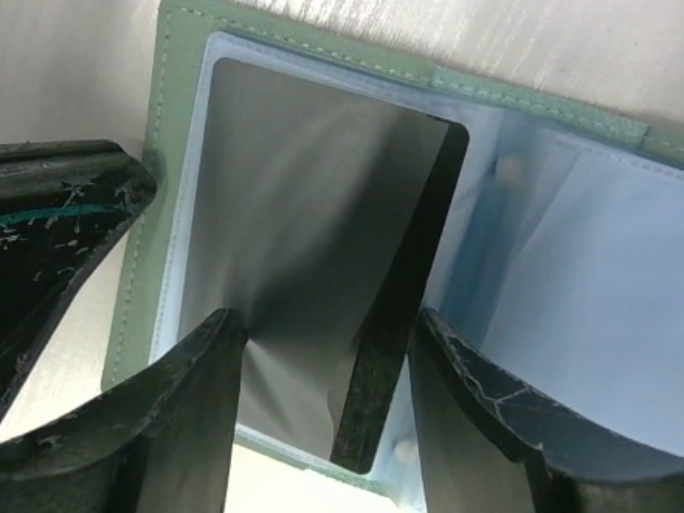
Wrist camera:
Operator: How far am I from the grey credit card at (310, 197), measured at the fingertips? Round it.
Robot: 0.03 meters
